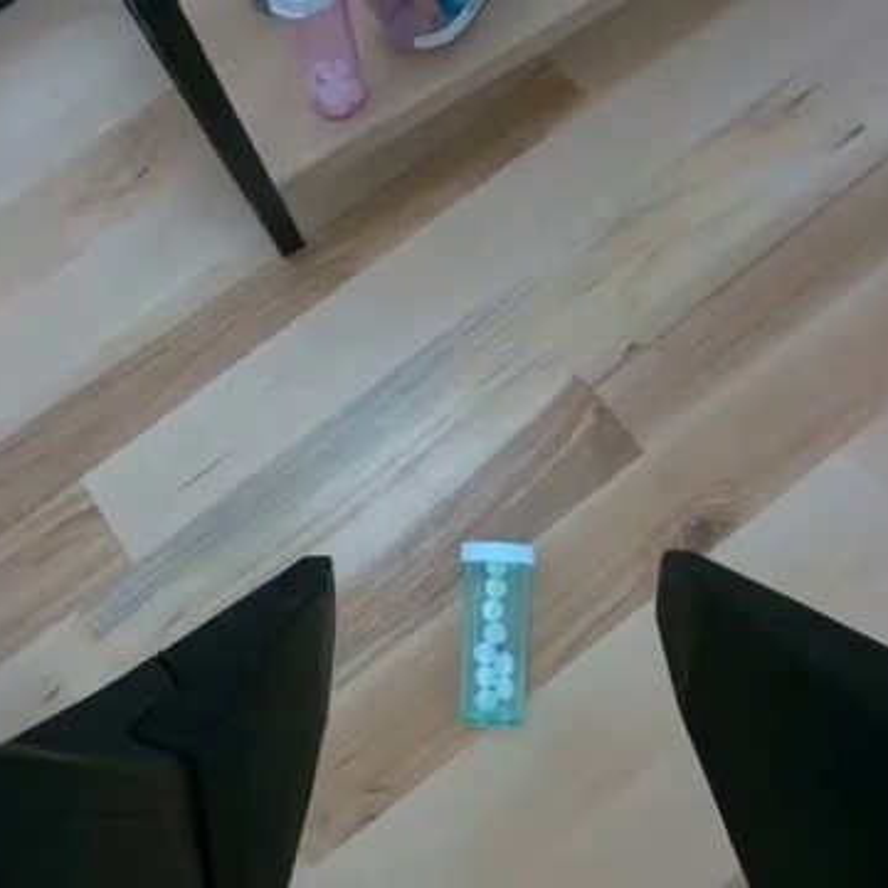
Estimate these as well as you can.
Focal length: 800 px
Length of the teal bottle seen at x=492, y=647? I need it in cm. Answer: approx. 6.6 cm
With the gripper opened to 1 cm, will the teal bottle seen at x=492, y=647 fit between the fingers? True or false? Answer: false
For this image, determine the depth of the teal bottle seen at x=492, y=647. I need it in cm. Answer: approx. 28.5 cm
